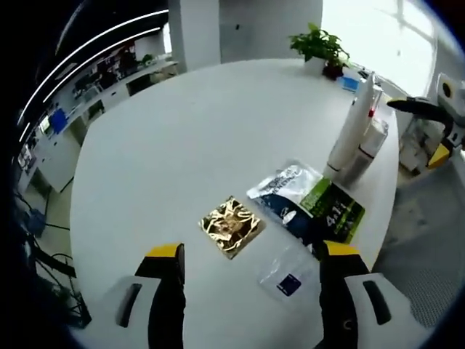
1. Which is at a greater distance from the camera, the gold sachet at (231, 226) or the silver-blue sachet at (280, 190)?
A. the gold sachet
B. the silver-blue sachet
B.
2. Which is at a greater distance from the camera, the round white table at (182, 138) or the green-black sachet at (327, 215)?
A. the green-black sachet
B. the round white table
B.
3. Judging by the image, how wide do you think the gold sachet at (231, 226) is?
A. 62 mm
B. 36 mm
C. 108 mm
A.
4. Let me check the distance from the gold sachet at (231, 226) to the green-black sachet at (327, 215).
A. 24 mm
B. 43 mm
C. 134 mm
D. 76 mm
C.
